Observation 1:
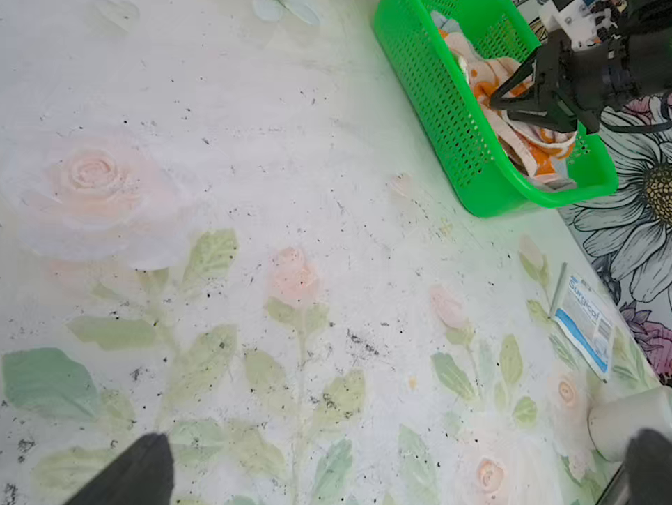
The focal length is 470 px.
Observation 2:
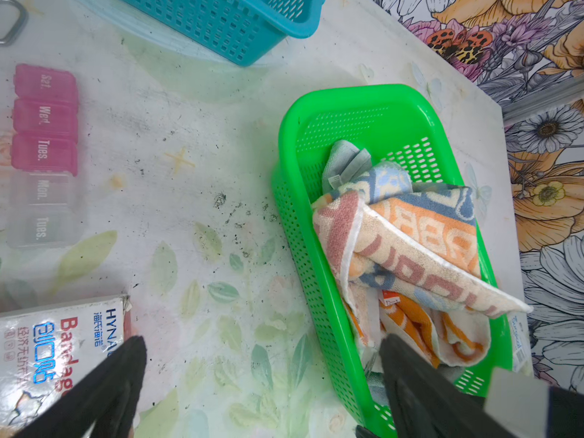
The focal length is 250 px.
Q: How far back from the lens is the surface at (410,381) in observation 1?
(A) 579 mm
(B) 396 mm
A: B
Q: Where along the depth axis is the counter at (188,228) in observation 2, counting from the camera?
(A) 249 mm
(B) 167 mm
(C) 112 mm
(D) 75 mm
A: A
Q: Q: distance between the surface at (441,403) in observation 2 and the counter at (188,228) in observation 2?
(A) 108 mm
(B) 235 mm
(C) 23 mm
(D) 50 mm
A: B
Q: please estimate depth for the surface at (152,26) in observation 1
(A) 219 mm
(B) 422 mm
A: B
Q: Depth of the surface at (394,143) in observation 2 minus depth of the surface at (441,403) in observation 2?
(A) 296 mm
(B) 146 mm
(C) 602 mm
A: A
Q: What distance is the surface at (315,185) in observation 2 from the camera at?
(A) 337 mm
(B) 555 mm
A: A
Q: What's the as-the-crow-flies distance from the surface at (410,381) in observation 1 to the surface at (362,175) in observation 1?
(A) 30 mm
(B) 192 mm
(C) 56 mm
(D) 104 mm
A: B
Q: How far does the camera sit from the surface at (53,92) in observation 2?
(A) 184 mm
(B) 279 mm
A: A
